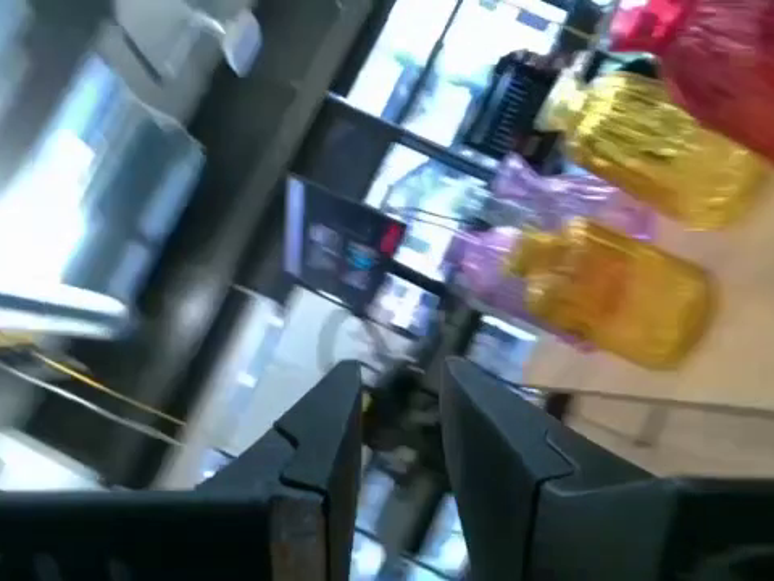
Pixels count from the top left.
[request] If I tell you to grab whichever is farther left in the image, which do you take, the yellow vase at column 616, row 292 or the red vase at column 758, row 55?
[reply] the yellow vase
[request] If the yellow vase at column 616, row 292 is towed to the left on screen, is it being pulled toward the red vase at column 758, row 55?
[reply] no
